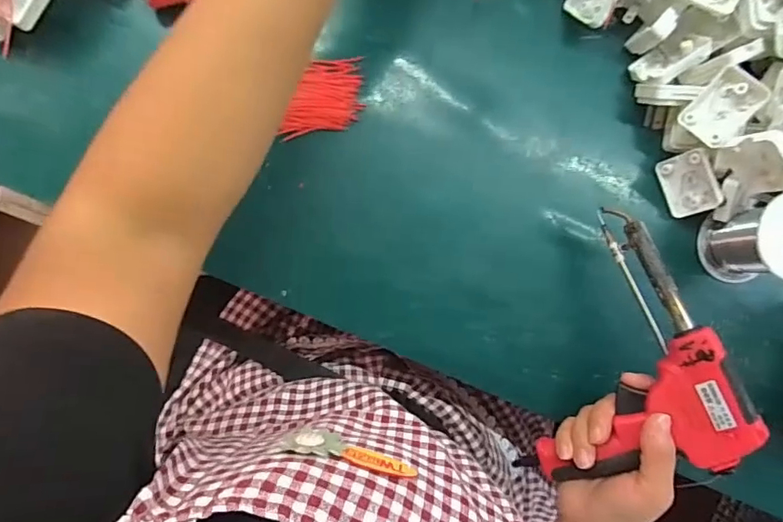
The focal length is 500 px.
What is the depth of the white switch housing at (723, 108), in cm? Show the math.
Endpoints: (697, 139), (757, 79)
True span ~ 6.2 cm
Span in pixels = sqrt((757 - 697)**2 + (139 - 79)**2) = 85 px
Depth = focal length * true span / span in pixels = 500 * 6.2 / 85 = 36.5 cm
